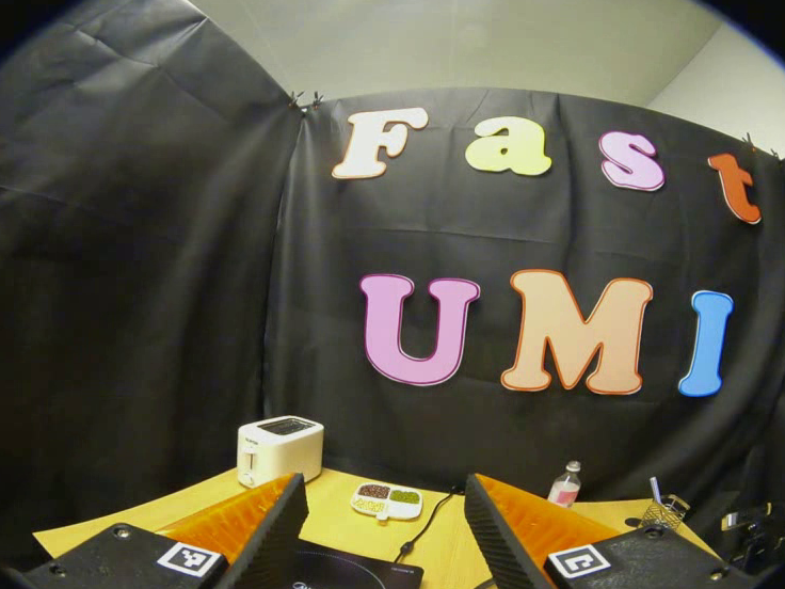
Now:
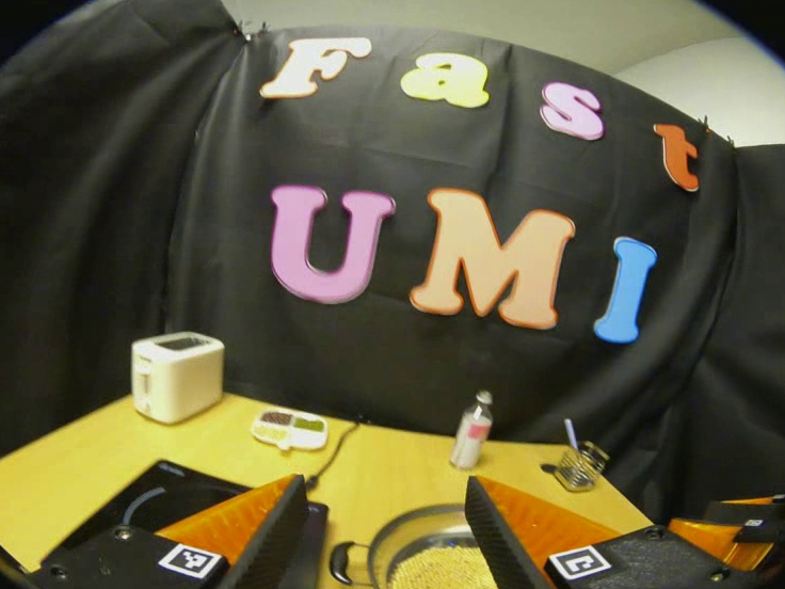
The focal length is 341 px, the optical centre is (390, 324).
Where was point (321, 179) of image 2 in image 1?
[406, 267]
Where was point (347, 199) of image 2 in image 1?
[433, 286]
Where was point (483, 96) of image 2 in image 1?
[546, 161]
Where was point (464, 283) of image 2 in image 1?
[551, 361]
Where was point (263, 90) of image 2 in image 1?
[335, 172]
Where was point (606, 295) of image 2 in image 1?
[688, 352]
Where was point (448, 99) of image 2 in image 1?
[513, 169]
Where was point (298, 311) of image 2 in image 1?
[393, 393]
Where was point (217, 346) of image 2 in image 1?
[317, 428]
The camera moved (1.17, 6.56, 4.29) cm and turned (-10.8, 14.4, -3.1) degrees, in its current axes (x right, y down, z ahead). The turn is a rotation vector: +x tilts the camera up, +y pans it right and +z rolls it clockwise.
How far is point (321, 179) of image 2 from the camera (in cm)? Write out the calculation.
Same point in image 1: (406, 267)
Lens distortion: too large to triangulate
Depth by eye ~ 72.5 cm
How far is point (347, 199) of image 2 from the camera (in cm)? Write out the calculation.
Same point in image 1: (433, 286)
Lens distortion: too large to triangulate
Depth by eye ~ 73.2 cm
